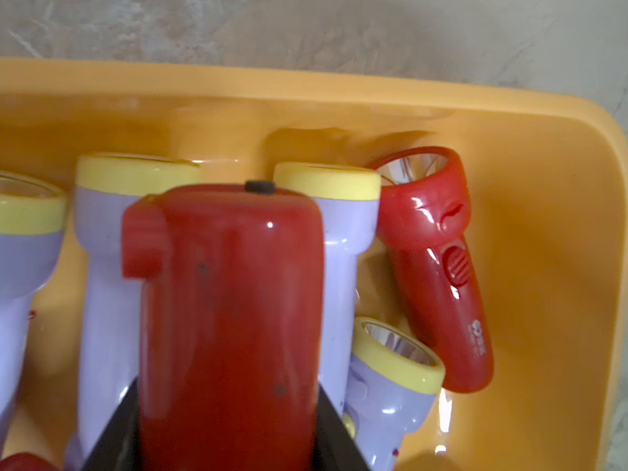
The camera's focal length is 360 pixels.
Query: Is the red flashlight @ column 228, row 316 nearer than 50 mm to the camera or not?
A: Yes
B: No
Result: B
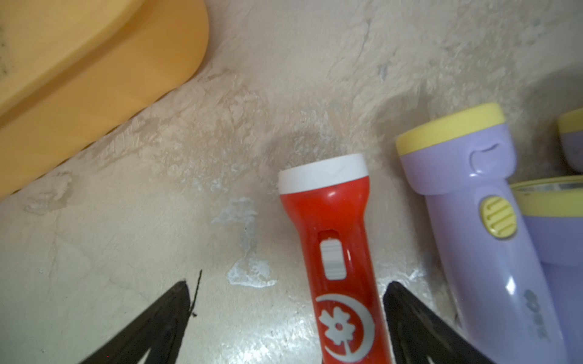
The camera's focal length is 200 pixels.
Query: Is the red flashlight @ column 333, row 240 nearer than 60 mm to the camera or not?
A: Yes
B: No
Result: B
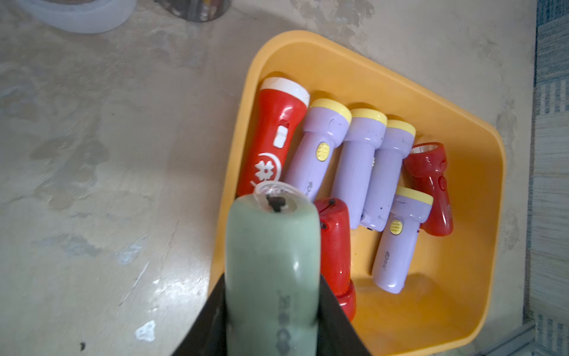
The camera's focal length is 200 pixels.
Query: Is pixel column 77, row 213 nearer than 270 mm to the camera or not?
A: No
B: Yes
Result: B
